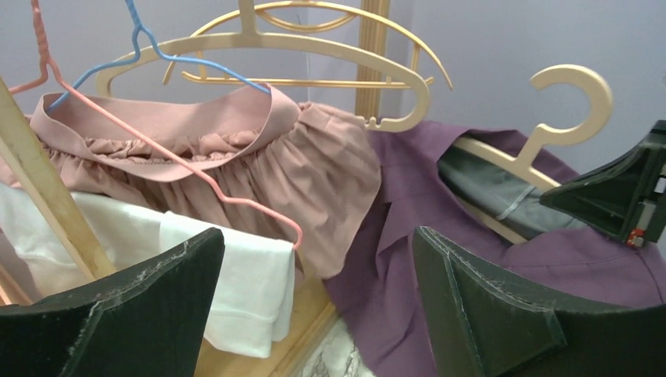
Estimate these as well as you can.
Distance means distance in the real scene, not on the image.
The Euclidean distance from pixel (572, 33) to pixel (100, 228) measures 69.3 centimetres.
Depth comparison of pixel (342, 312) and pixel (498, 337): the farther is pixel (342, 312).
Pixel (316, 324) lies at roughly 57.5 centimetres from the camera.
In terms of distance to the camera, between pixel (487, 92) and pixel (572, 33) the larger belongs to pixel (487, 92).
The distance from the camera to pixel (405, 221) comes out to 48.7 centimetres.
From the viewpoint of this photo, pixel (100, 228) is 32.2 centimetres away.
